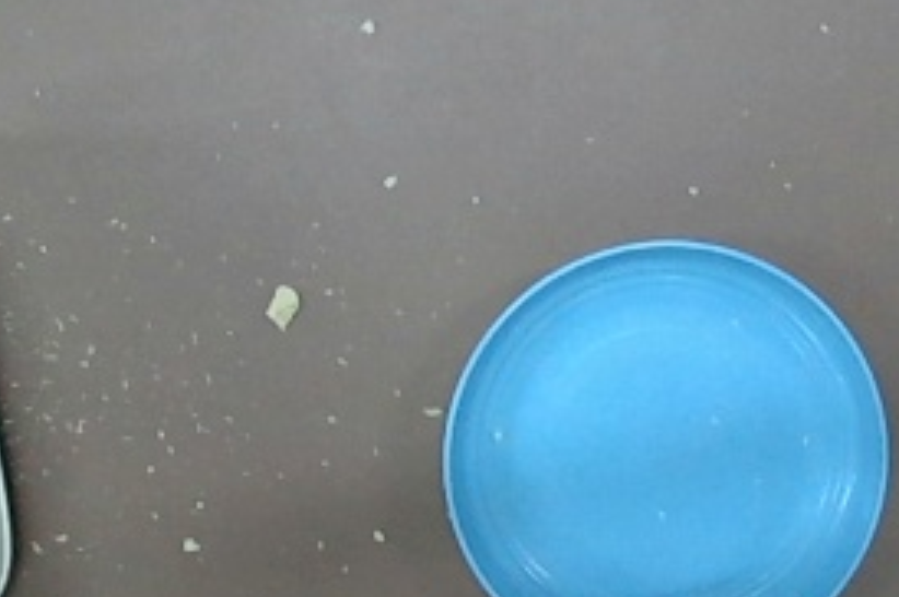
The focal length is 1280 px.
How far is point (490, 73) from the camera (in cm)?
57.3
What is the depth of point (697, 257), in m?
0.564
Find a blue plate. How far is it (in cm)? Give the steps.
Location: (664, 444)
Opposite edges: (471, 361), (861, 556)
Apparent size = √((861 − 471)² + (556 − 361)²) = 436 px
Real size ≈ 19.8 cm
Depth = focal length × real size / apparent size = 1280 × 19.8 / 436 = 58.1 cm
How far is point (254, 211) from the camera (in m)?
0.582
